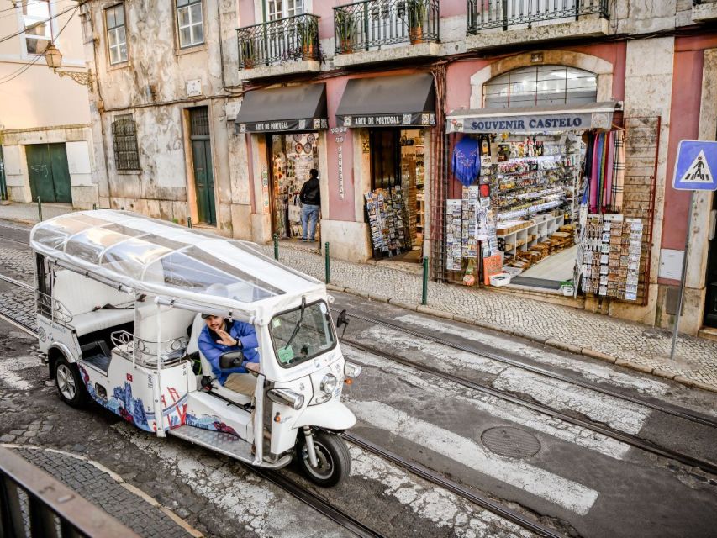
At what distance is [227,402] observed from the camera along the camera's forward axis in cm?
598

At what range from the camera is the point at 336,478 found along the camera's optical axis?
5447 millimetres

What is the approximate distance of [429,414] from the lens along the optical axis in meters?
7.11

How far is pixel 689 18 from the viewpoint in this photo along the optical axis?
948cm

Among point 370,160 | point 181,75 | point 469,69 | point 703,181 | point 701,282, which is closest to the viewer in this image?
point 703,181

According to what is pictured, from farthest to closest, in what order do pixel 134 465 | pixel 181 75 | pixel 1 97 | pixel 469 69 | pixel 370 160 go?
pixel 1 97, pixel 181 75, pixel 370 160, pixel 469 69, pixel 134 465

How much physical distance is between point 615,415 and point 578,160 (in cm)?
1106

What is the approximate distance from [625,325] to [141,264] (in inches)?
319

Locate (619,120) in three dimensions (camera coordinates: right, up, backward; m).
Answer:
(4.50, 2.55, -10.39)

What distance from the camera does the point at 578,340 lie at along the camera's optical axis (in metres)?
9.56

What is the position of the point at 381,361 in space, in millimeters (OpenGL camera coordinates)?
(324, -1323, -8631)

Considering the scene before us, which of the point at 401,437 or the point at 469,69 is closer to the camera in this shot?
the point at 401,437

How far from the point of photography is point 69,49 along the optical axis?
3169 centimetres

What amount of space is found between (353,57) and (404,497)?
1053 cm

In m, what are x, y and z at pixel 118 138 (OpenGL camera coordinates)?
(-8.30, 4.53, -21.04)

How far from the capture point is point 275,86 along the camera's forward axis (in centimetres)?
1586

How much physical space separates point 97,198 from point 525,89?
1697 cm

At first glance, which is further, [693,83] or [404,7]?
[404,7]

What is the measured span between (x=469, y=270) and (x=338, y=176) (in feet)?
14.0

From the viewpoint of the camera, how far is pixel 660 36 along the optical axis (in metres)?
9.84

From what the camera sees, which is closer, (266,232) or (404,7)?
(404,7)

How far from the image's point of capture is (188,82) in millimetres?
17970

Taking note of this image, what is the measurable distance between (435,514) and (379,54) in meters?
10.3
